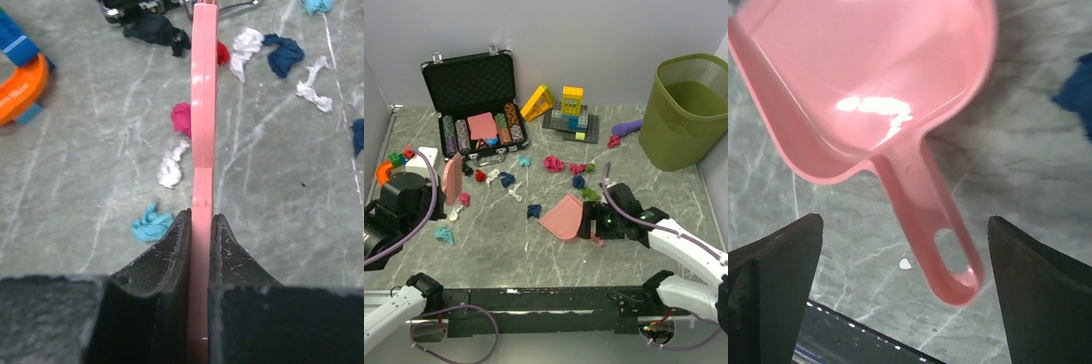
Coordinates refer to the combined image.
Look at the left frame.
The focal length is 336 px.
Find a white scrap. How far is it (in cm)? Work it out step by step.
Location: (170, 166)
Endpoints: (166, 187), (177, 146)
Apparent span = √((177 - 166)² + (187 - 146)²) = 42 px
Physical span ≈ 5.2 cm
Depth = focal length × physical span / apparent span = 336 × 5.2 / 42 = 41.6 cm
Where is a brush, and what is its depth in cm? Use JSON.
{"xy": [204, 109], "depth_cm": 13.5}
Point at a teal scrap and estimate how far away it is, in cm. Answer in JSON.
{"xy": [151, 222], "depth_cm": 38.0}
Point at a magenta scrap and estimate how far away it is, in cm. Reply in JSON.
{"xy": [181, 117], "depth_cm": 40.4}
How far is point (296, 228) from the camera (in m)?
0.41
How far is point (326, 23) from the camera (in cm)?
44.5
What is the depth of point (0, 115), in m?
0.38
